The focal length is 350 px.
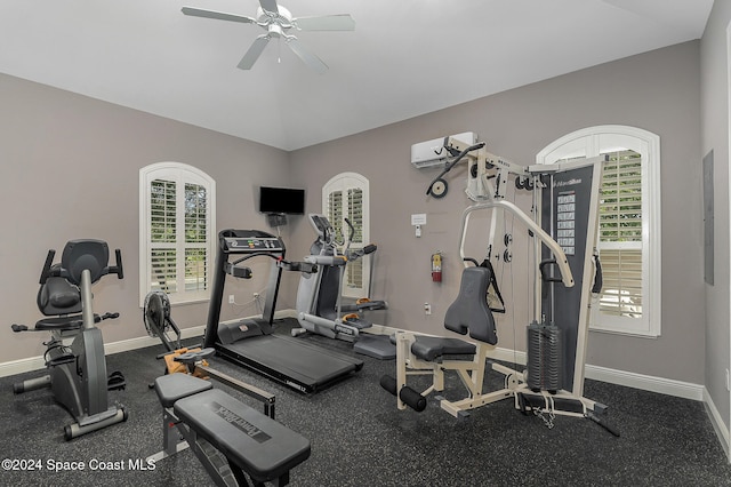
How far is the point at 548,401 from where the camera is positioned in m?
2.58

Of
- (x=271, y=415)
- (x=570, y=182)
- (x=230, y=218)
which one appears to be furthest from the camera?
(x=230, y=218)

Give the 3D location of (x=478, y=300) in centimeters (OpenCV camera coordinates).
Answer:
(83, 41, 254)

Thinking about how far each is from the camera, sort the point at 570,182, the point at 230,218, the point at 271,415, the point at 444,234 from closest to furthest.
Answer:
the point at 271,415
the point at 570,182
the point at 444,234
the point at 230,218

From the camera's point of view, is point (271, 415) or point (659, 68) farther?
point (659, 68)

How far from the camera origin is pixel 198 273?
502 cm

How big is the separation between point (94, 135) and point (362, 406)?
430cm

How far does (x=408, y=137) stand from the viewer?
478 cm

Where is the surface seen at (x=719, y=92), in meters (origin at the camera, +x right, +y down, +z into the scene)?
(2.43, -1.04, 2.38)

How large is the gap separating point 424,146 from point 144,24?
326cm

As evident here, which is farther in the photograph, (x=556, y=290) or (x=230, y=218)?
(x=230, y=218)

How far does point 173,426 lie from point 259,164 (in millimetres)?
4474

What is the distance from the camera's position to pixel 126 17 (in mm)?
3373

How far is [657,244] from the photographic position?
122 inches

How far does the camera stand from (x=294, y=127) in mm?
5598

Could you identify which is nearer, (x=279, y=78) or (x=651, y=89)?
(x=651, y=89)

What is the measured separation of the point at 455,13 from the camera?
324cm

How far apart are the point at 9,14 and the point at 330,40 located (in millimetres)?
2894

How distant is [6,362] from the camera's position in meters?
3.52

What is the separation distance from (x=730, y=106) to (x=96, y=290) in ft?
19.7

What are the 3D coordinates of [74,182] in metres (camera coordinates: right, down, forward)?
(-3.32, -0.70, 3.96)

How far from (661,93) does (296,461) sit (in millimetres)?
4041

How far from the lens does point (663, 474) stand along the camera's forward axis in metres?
2.01
